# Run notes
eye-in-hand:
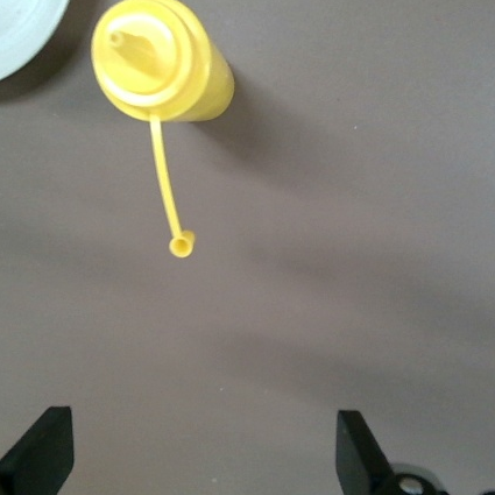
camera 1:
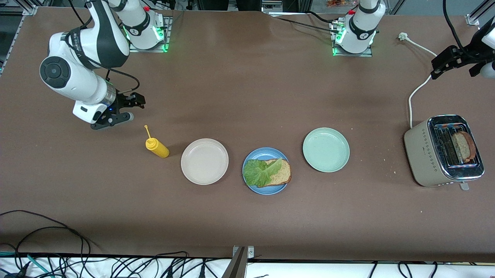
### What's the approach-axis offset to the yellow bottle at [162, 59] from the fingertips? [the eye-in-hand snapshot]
Approximately 1.8 cm.

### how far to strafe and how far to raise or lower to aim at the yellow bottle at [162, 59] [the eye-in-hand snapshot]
Left 1.7 cm, up 13.2 cm.

